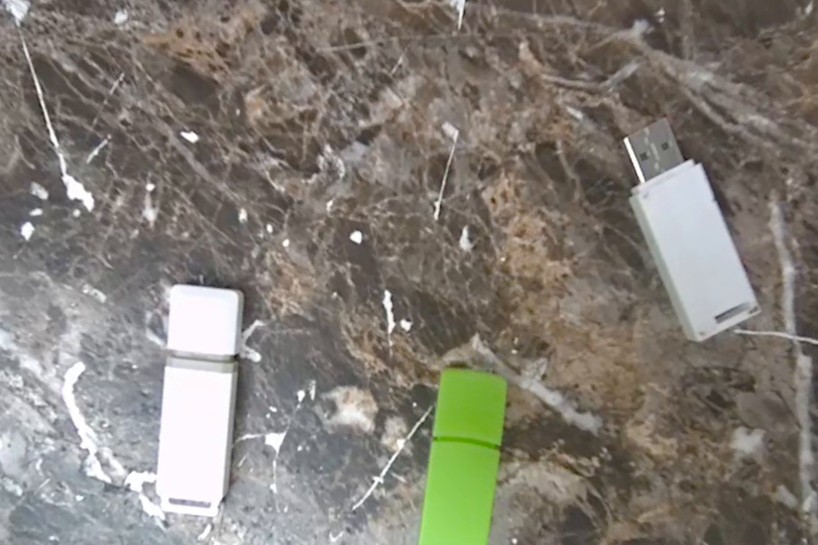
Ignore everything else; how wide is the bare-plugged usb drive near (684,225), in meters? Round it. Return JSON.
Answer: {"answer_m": 0.02}
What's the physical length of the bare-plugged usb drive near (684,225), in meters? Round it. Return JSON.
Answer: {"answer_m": 0.05}
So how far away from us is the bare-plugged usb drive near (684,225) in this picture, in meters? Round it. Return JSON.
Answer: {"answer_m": 0.17}
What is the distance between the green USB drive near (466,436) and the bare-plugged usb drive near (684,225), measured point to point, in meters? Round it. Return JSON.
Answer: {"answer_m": 0.08}
